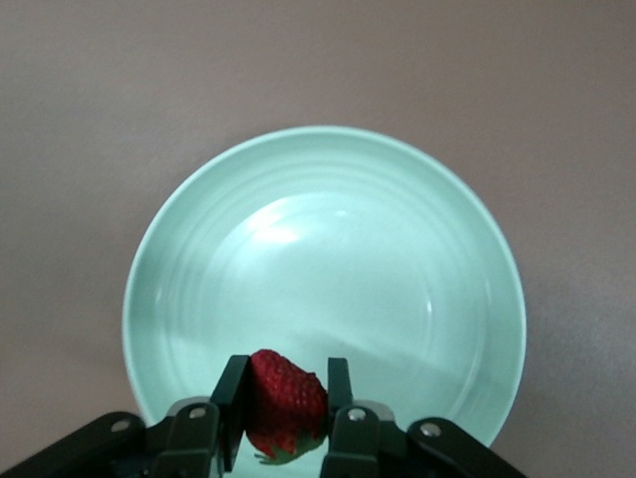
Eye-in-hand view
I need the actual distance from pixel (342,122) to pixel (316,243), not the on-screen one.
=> 6.7 centimetres
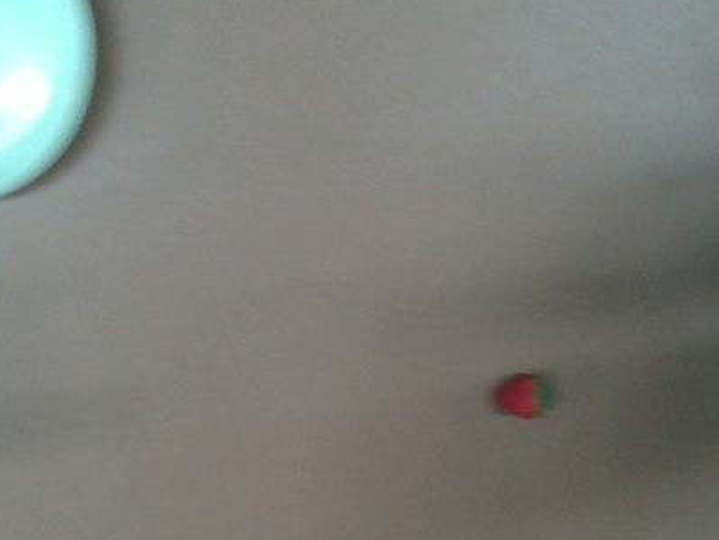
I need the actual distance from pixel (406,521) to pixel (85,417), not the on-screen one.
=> 25.4 centimetres
